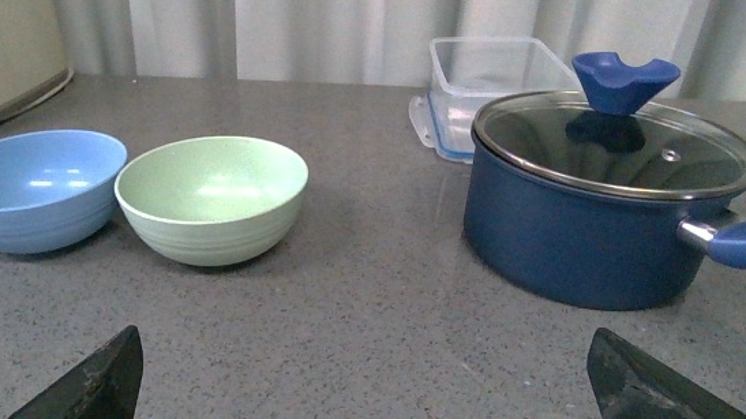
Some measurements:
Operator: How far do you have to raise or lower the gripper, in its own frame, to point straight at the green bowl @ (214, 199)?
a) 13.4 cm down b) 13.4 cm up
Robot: a
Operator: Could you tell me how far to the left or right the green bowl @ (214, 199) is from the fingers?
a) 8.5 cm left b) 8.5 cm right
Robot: a
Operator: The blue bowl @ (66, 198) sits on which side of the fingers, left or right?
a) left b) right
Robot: a
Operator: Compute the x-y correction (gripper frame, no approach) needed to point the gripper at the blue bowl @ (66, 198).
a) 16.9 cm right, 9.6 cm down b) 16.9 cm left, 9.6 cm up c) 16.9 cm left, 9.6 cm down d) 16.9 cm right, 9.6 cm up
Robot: c
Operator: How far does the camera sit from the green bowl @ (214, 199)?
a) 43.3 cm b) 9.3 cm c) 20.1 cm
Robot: a
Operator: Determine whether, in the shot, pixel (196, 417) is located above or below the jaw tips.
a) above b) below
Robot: b
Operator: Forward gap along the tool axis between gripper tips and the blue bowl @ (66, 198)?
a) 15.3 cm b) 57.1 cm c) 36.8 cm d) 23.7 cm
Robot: d
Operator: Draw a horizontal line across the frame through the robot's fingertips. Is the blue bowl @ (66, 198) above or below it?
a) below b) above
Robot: b
